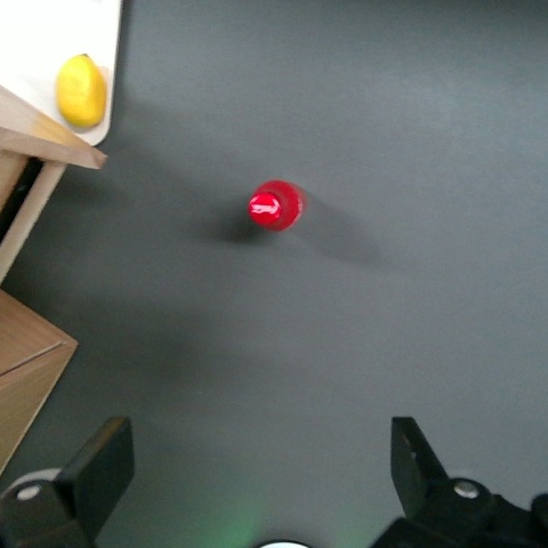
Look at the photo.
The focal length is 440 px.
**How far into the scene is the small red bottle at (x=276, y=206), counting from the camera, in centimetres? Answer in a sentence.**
In this image, the depth of the small red bottle at (x=276, y=206) is roughly 36.9 centimetres.

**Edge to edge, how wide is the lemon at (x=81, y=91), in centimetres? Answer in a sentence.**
The real-world width of the lemon at (x=81, y=91) is close to 5.7 centimetres.

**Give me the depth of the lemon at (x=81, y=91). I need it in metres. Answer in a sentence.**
The lemon at (x=81, y=91) appears at a camera distance of 0.509 metres.

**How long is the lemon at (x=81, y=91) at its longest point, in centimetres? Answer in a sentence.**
The estimate for the length of the lemon at (x=81, y=91) is 8.4 centimetres.

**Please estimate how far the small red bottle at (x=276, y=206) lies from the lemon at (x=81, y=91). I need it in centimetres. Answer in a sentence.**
The real-world distance between the small red bottle at (x=276, y=206) and the lemon at (x=81, y=91) is approximately 31.1 centimetres.

